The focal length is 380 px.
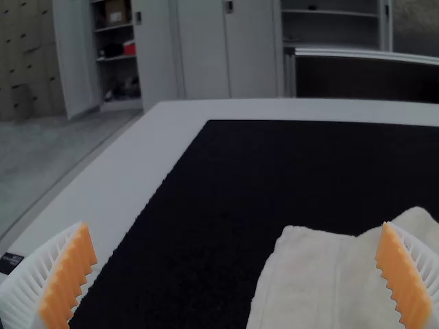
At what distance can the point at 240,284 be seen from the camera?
1.299 feet

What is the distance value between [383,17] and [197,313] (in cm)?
325.1

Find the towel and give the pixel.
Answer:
(308,281)

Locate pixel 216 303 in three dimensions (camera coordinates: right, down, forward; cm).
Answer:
(-2.4, 13.7, 37.0)

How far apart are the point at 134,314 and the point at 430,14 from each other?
4.167 m

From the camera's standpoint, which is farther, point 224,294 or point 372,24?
point 372,24

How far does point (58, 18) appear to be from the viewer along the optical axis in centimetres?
310.6

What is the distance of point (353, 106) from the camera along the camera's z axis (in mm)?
999

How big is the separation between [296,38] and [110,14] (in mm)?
2024

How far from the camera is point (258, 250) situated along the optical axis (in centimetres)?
44.9

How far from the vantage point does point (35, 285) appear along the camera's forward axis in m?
0.087

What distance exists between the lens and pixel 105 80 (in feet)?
12.944

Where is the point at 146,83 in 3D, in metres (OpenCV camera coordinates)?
(-0.858, -0.813, 3.324)

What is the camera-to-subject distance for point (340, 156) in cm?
67.9

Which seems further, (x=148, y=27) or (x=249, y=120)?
(x=148, y=27)

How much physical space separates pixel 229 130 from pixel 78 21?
339.6 centimetres

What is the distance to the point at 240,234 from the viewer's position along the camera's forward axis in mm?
482

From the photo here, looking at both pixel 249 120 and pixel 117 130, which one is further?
pixel 117 130
